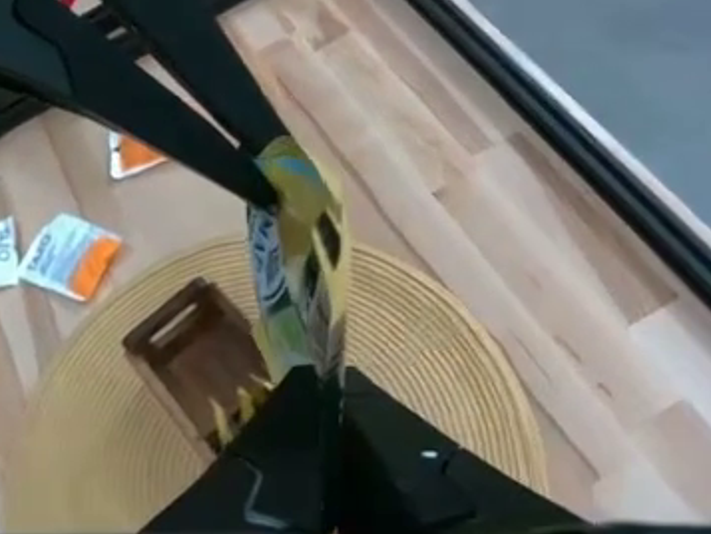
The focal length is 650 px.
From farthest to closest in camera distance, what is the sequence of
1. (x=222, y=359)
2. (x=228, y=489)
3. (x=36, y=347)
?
(x=36, y=347) > (x=222, y=359) > (x=228, y=489)

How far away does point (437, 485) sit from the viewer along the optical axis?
0.067 metres

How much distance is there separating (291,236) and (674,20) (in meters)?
1.829

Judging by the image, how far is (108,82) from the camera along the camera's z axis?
101mm

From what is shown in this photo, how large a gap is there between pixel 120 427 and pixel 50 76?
0.399 metres

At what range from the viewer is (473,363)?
0.451 meters

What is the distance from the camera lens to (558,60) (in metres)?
1.645

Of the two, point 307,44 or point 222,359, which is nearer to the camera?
point 222,359

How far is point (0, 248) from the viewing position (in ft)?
1.724

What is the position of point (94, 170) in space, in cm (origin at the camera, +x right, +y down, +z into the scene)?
(-23.4, -8.7, 55.9)

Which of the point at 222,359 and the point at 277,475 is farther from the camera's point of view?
the point at 222,359

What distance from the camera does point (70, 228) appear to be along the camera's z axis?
528 mm

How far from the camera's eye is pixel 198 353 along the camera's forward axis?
0.451 m

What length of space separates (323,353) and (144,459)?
38.3cm

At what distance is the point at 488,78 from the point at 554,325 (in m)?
0.221

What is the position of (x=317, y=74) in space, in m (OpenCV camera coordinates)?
(-0.035, -0.171, 0.583)

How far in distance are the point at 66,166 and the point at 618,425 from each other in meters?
0.487

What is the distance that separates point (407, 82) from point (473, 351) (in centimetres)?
24.6

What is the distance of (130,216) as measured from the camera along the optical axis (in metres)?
0.533

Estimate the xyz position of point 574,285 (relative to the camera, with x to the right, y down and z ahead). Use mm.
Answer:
(150, 13, 472)

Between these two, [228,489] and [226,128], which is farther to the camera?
[226,128]

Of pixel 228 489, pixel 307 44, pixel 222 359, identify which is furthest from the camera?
pixel 307 44

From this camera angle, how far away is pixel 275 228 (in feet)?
0.382
